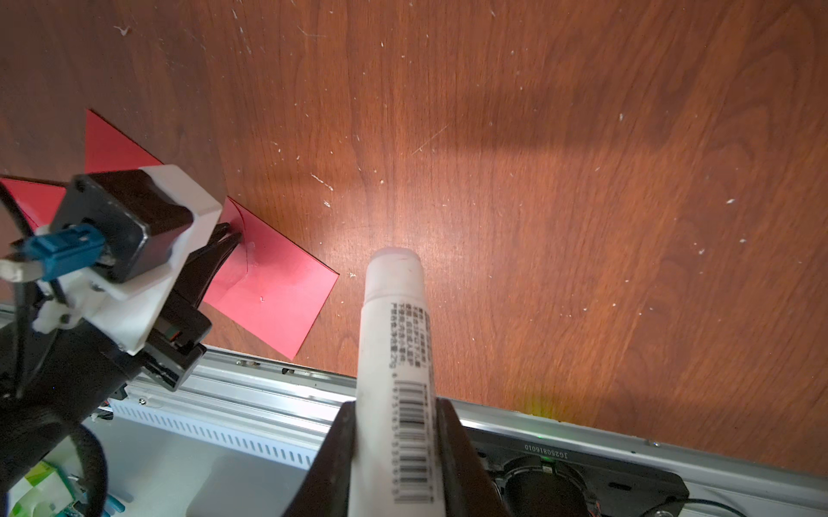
How far left or right of the fingertips is the red envelope at 271,286? Measure in centimetres. No need to be exact. Answer in JSON. Positive means left.
Answer: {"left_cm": 11}
Give the distance from the end effector fingertips to the white glue stick. Measure in centimetres. No need to be exact. Answer in JSON.
Answer: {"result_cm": 3}
Does the TCP fall short of the red envelope at 271,286 after 32 cm along its heading? Answer in JSON.
Answer: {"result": false}
